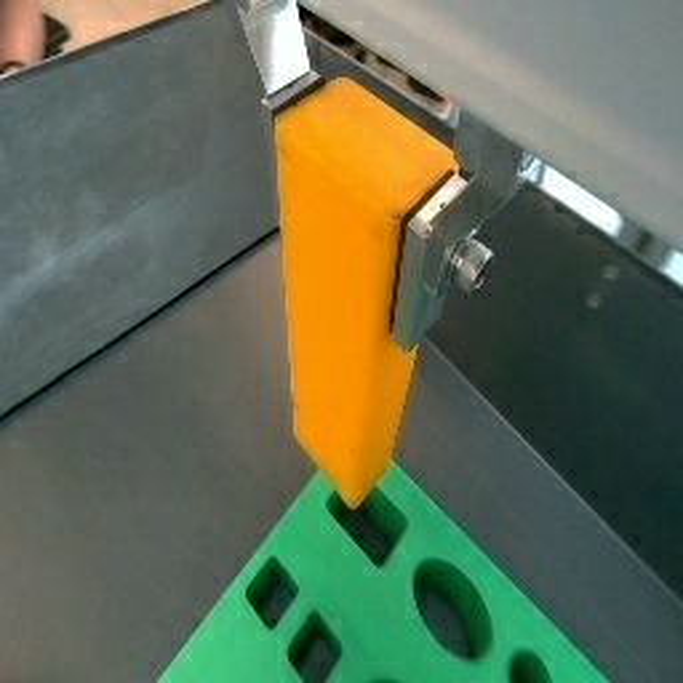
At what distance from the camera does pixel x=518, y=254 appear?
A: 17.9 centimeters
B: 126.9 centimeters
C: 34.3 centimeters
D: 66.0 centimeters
C
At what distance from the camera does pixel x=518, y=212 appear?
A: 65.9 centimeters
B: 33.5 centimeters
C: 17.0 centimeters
B
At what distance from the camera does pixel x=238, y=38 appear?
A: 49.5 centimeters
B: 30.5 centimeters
A
